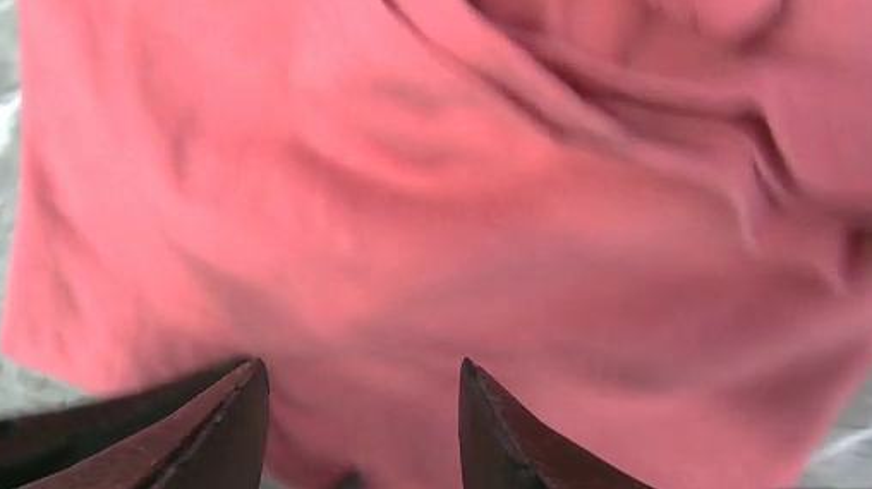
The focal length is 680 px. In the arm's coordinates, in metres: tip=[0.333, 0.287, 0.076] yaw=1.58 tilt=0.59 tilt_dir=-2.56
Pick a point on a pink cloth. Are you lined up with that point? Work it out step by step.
Pink cloth: pixel (582, 139)
Going straight down, the gripper lands at: (423, 302)
Offset right in the picture ≈ 0.038 m
Offset up in the picture ≈ 0.046 m
Picture right, in the arm's axes = (cos(yaw), sin(yaw)) = (cos(1.58), sin(1.58)) = (-0.009, 1.000)
Picture up, in the arm's axes = (-sin(yaw), cos(yaw)) = (-1.000, -0.009)
Move = offset right × picture right + offset up × picture up = 0.038 × (-0.009, 1.000) + 0.046 × (-1.000, -0.009) = (-0.046, 0.038) m
Target = tip + move = (0.333, 0.287) + (-0.046, 0.038) = (0.287, 0.325) m
Distance to move = √((-0.046)² + 0.038²) = 0.060 m
Lined up (within 0.02 m)? 0.060 ≥ 0.02, so no
